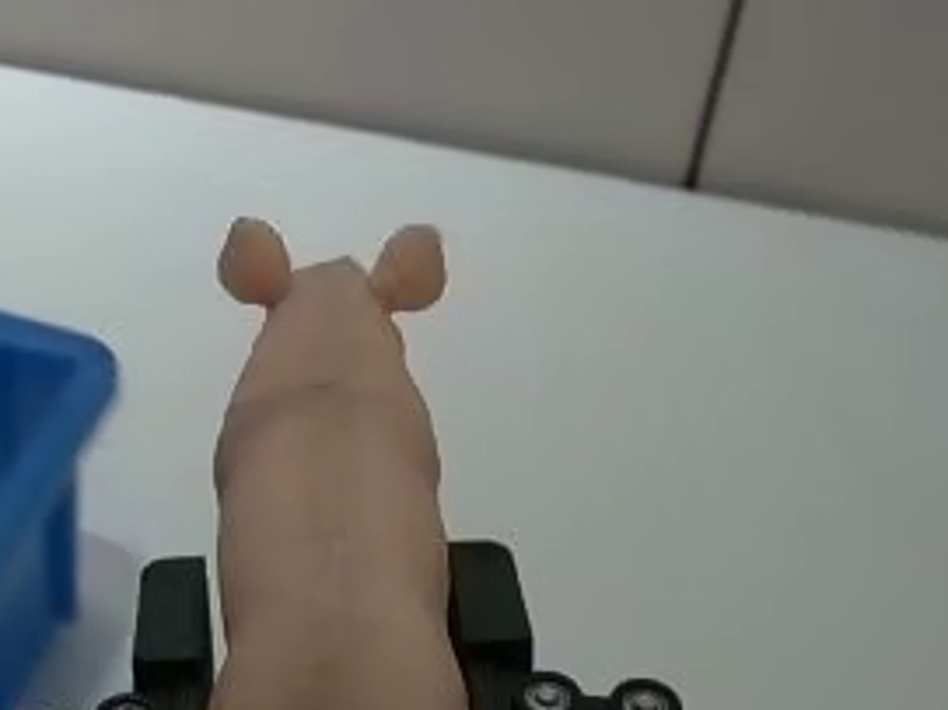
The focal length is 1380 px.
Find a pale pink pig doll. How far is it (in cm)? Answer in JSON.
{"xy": [337, 708], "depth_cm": 14.6}
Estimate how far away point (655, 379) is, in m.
0.45
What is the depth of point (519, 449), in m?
0.42
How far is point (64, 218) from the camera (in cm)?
50.2
